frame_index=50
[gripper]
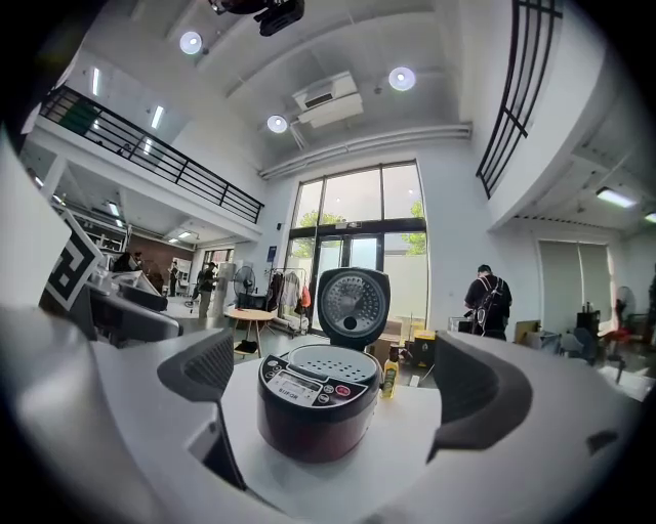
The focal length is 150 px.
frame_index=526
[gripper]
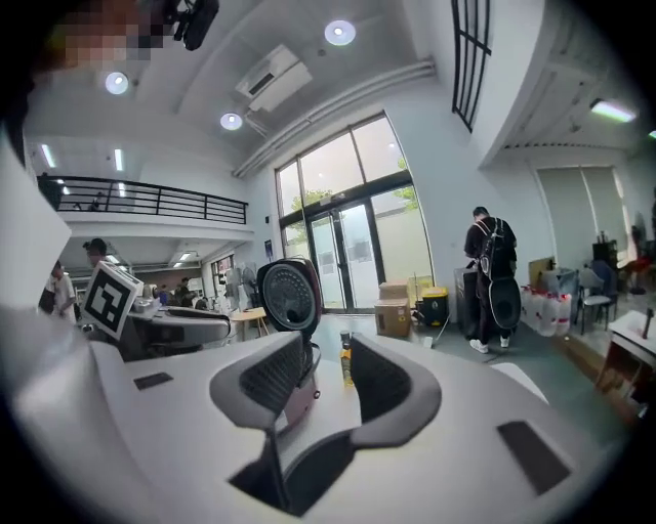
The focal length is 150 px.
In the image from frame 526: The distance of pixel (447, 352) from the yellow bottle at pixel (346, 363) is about 167 centimetres.
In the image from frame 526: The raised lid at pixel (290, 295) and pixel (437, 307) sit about 229 centimetres from each other.
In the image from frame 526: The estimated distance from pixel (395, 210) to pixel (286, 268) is 288 centimetres.
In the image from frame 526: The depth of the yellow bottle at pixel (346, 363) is 46 centimetres.
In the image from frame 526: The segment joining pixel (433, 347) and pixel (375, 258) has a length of 188 centimetres.
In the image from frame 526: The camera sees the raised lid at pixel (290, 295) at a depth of 50 centimetres.
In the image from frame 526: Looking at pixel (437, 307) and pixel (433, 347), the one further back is pixel (437, 307).
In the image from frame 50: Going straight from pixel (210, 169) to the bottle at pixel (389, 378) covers 508 centimetres.
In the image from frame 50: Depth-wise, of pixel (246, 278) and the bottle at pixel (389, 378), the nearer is the bottle at pixel (389, 378).
